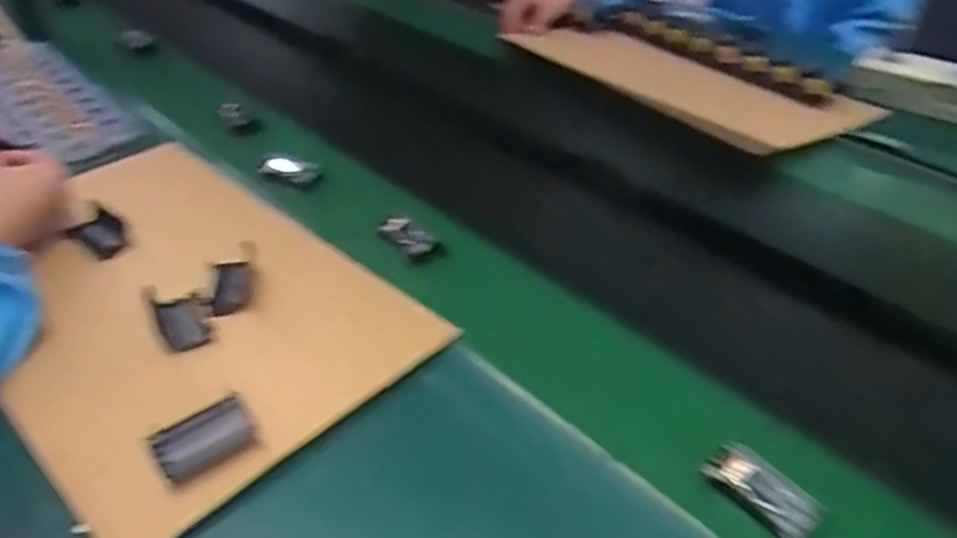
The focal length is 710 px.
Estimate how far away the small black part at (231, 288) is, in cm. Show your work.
Opposite edges: (231, 262), (231, 314)
True size ≈ 4.7 cm
Size in pixels = 314 − 262 = 52 px
Distance from the camera = focal length × true size ÷ size in pixels = 710 × 4.7 ÷ 52 = 64.2 cm
